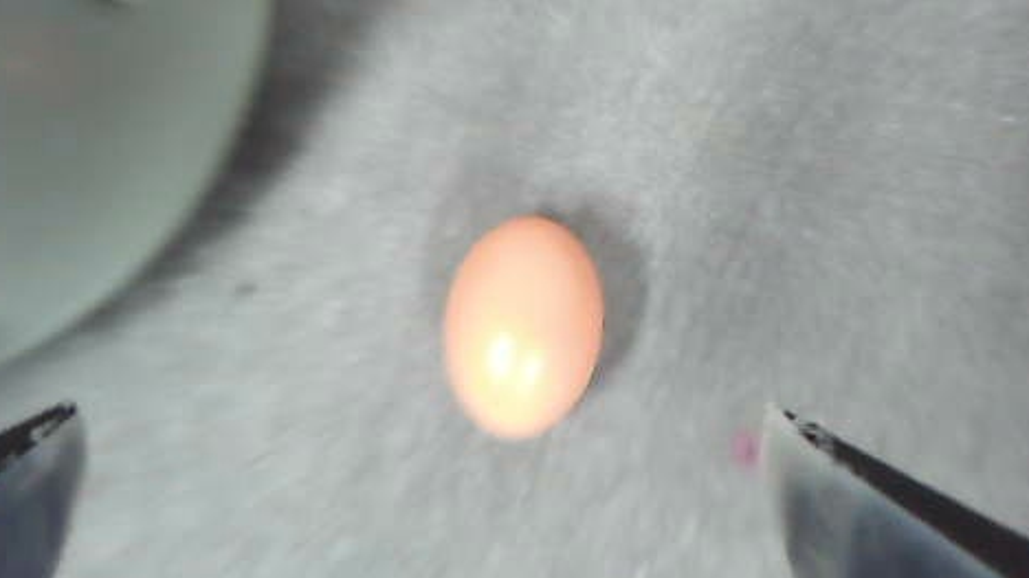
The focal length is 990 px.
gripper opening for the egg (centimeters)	4.2
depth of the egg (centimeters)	25.7
